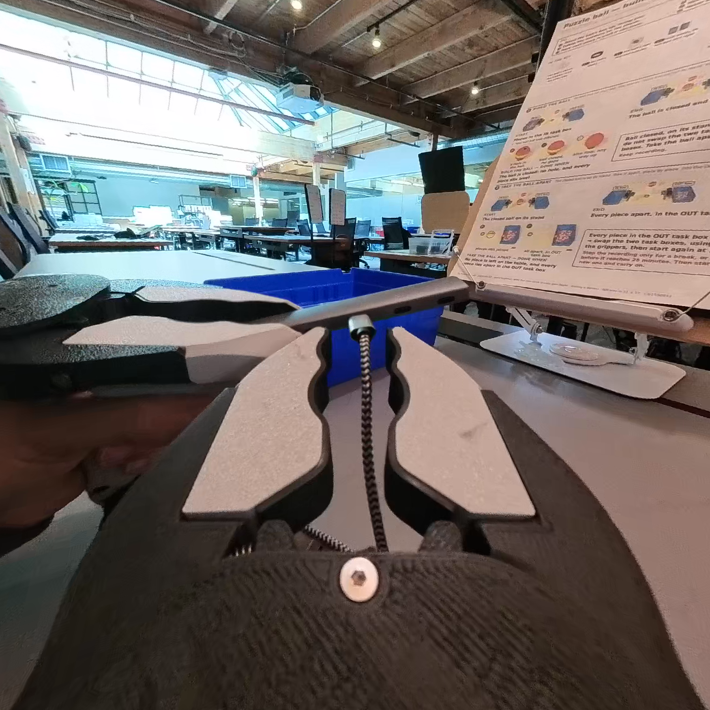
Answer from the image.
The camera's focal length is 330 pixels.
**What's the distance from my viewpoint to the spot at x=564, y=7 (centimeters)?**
65.1 cm

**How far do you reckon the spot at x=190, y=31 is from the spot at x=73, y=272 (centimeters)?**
526.1 cm

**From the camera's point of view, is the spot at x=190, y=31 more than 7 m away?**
no

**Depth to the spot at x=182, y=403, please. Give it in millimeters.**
138 mm

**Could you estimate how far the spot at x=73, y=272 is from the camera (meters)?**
0.904 m

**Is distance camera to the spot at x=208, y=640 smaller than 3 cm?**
no

